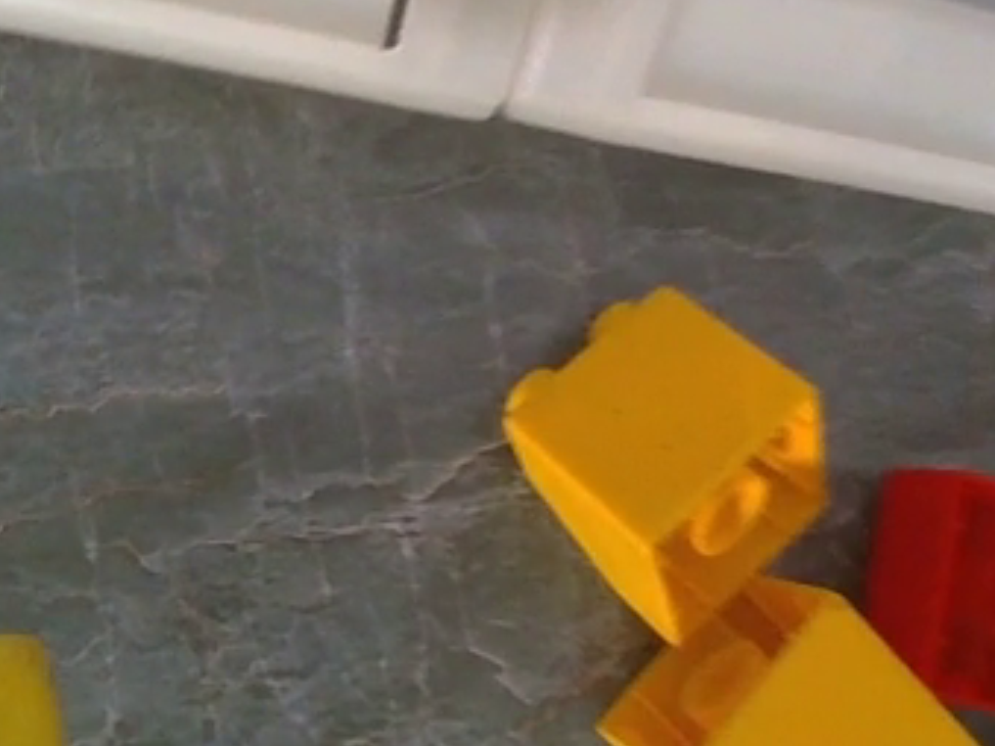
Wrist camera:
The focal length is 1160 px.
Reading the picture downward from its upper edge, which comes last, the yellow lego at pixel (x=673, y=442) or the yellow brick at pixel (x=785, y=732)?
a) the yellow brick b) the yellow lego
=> a)
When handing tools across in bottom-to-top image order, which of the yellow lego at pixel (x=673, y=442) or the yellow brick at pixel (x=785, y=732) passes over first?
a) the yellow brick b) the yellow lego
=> a)
